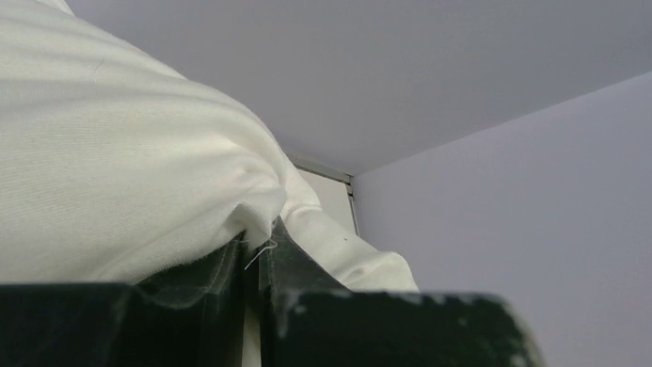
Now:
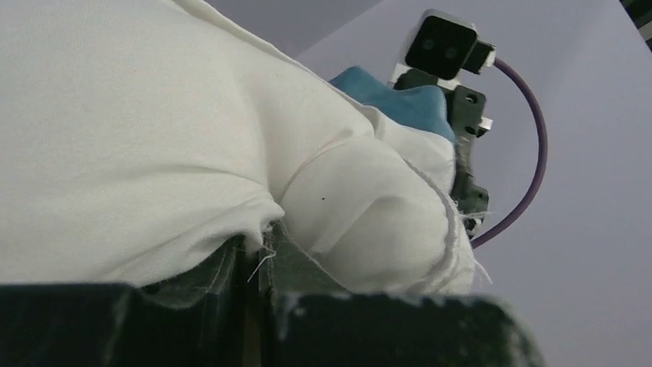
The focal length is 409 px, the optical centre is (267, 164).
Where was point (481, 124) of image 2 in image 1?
out of view
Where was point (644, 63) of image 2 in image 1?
out of view
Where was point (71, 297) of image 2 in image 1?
on the gripper
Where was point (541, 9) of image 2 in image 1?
out of view
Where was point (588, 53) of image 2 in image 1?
out of view
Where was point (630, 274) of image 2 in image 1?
out of view
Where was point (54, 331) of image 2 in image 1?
on the gripper
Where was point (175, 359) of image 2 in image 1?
on the gripper
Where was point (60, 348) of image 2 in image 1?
on the gripper
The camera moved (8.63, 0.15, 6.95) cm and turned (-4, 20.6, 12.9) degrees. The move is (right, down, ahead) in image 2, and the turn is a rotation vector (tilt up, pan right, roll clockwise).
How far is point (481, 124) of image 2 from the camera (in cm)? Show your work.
Match in image 1: out of view, so can't triangulate
Estimated depth ≈ 27.3 cm
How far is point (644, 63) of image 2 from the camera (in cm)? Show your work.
Match in image 1: out of view, so can't triangulate
Estimated depth ≈ 65.9 cm
